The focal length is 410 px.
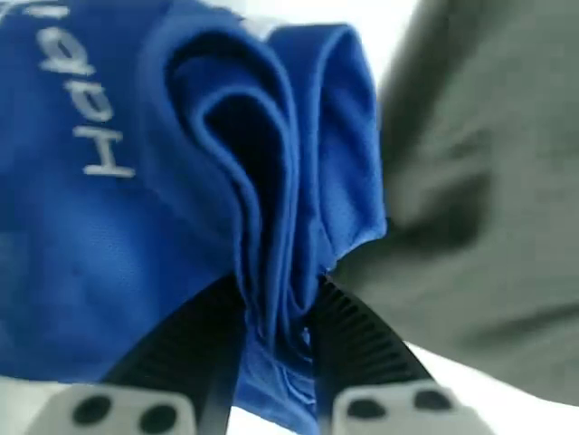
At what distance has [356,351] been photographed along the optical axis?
0.095m

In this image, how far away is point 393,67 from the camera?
6.39 inches

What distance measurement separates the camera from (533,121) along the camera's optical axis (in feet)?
0.513

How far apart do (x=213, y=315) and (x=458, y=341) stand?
0.121m

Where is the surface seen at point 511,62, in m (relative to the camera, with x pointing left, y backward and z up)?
(-0.077, -0.149, 0.056)

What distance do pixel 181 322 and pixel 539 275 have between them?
147 millimetres

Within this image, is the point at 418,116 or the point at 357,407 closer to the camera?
the point at 357,407

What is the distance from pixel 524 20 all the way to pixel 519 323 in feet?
0.396

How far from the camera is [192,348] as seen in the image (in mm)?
93

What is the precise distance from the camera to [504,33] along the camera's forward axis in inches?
5.71

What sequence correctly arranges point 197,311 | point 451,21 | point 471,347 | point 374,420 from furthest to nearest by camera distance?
1. point 471,347
2. point 451,21
3. point 197,311
4. point 374,420

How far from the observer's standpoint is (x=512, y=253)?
16.7 centimetres

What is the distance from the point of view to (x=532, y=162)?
0.526 feet

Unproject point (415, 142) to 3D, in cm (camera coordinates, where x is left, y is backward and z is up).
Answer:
(-4.5, -15.7, 2.9)

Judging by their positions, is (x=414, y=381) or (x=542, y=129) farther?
(x=542, y=129)

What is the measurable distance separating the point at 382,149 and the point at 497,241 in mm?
59

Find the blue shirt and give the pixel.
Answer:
(136, 180)

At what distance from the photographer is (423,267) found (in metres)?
0.162

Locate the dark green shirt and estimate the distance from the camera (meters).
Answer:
(479, 198), 0.161 meters
